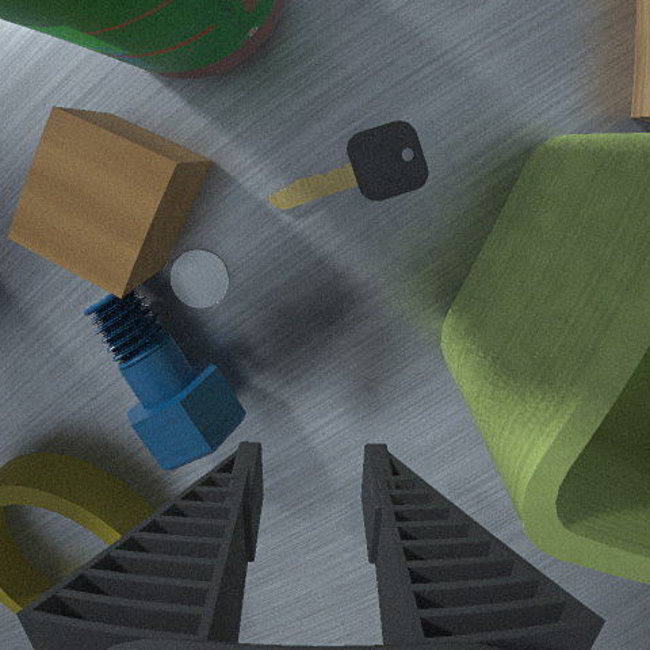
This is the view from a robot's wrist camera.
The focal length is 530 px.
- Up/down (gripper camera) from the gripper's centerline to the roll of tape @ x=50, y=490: Down
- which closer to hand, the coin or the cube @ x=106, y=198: The coin
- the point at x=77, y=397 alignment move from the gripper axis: 8.6 centimeters left; 0.9 centimeters up
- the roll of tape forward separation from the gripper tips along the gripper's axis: 0.6 centimeters
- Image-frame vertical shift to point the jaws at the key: Up
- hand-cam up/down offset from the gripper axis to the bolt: 2.7 centimeters up
